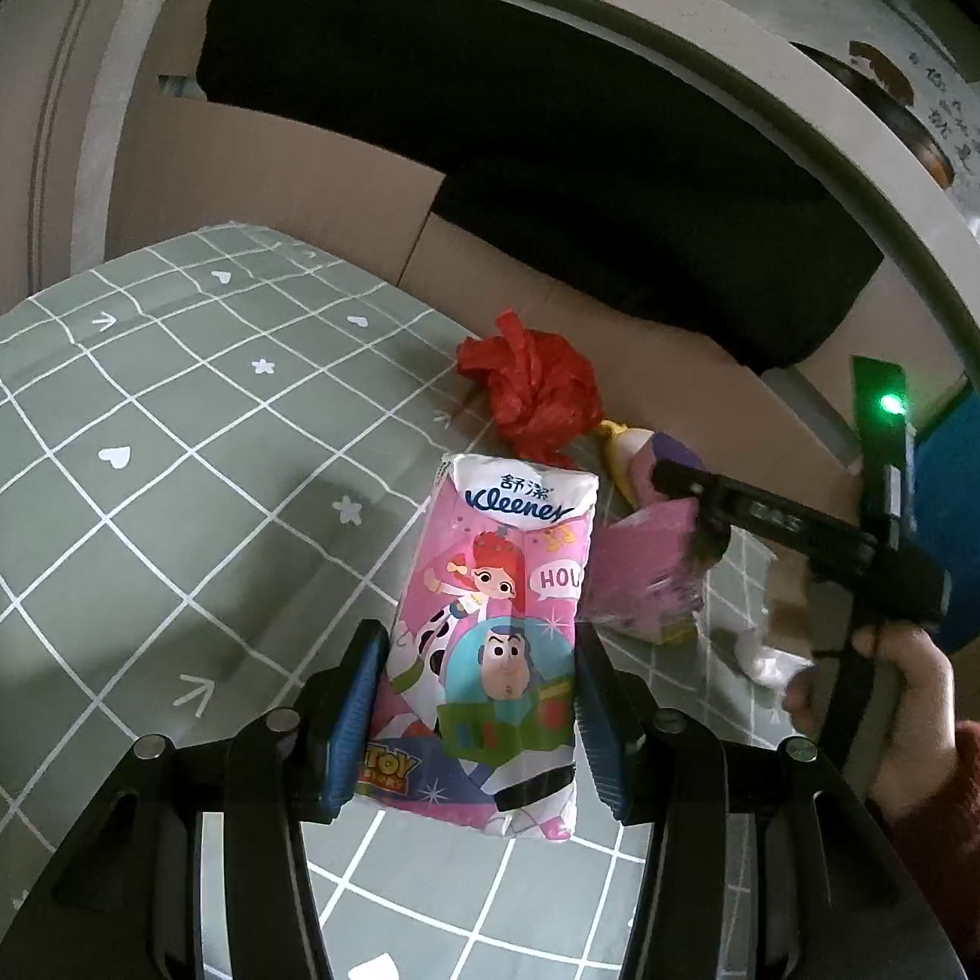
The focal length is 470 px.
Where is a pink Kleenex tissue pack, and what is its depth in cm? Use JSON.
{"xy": [470, 736], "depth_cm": 9.3}
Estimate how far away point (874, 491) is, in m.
0.146
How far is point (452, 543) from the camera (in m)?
0.125
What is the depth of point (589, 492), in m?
0.136
